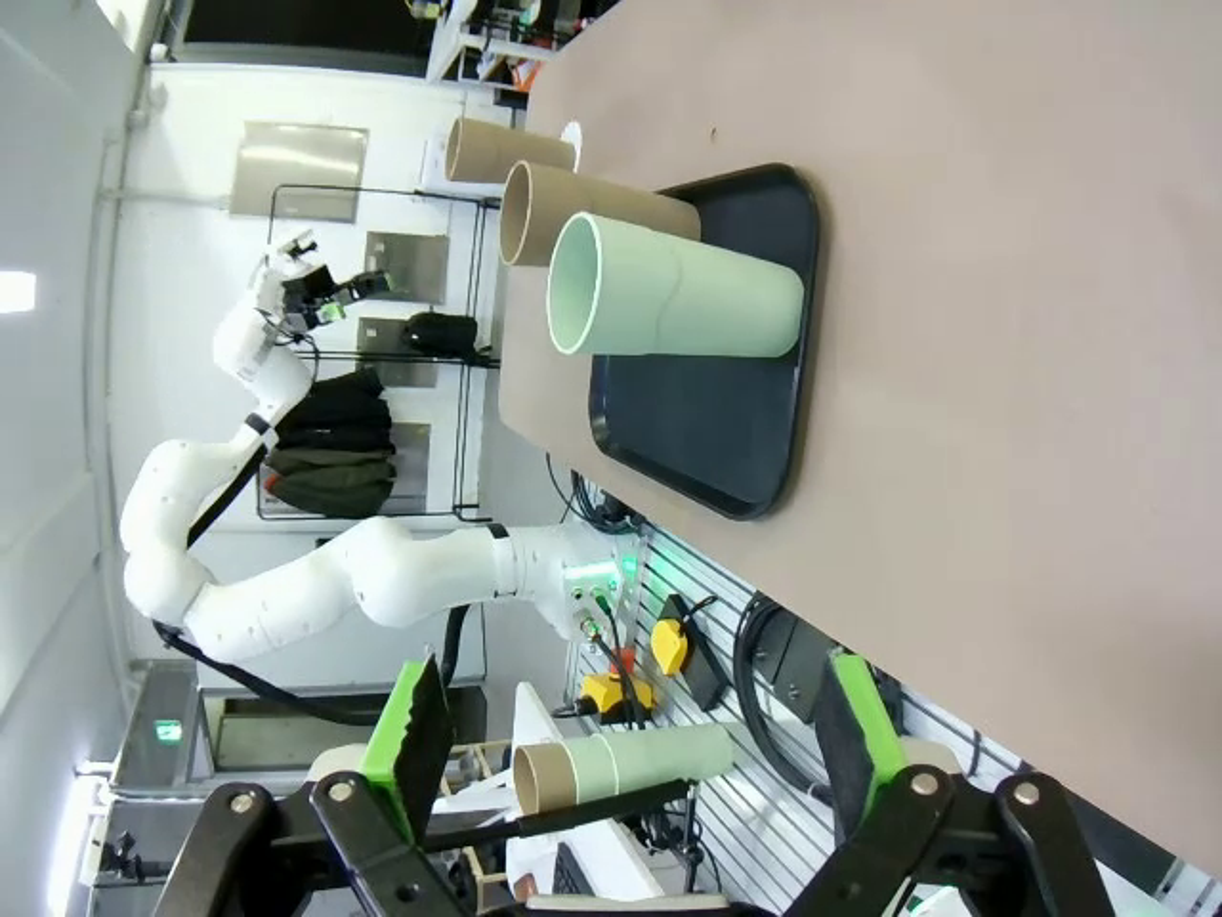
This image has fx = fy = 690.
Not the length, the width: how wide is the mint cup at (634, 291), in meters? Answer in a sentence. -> The estimated width of the mint cup at (634, 291) is 0.073 m.
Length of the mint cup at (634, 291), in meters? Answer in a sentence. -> The actual length of the mint cup at (634, 291) is close to 0.171 m.
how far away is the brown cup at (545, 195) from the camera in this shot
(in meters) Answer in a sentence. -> Relative to the camera, the brown cup at (545, 195) sits at a depth of 0.490 m.
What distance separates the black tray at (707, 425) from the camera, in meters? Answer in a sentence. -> The camera is separated from the black tray at (707, 425) by 0.565 m.
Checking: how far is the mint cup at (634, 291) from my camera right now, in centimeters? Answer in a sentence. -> Measured from the camera, the mint cup at (634, 291) is 38.2 cm away.
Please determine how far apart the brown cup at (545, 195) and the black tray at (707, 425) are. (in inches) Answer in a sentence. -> The 3D distance between the brown cup at (545, 195) and the black tray at (707, 425) comes to 8.9 in.
